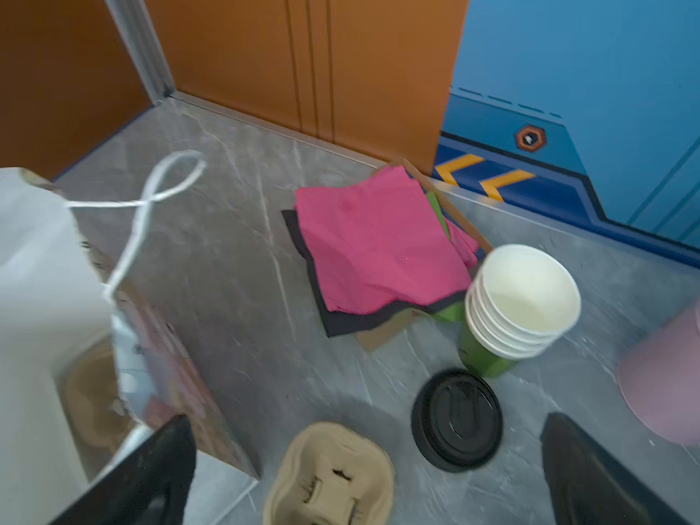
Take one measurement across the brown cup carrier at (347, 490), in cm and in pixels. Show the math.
Actual size ~ 10.9 cm
Opposite edges: (270, 490), (393, 490)
Size in pixels = 393 - 270 = 123 px
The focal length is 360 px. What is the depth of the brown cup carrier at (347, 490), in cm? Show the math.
Distance from the camera = focal length * actual size / size in pixels = 360 * 10.9 / 123 = 31.9 cm
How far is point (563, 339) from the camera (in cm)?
47.4
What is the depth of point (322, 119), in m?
0.697
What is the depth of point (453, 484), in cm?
37.6
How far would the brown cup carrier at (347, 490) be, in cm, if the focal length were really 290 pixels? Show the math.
Distance from the camera = focal length * actual size / size in pixels = 290 * 10.9 / 123 = 25.7 cm
